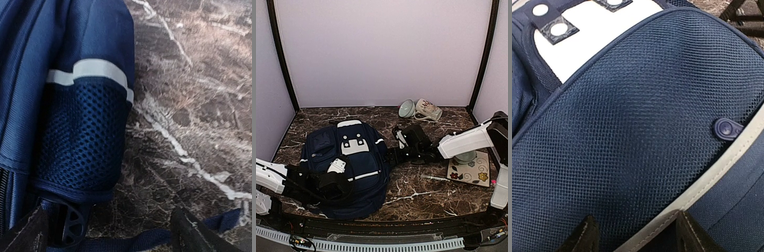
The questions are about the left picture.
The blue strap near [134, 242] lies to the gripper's right.
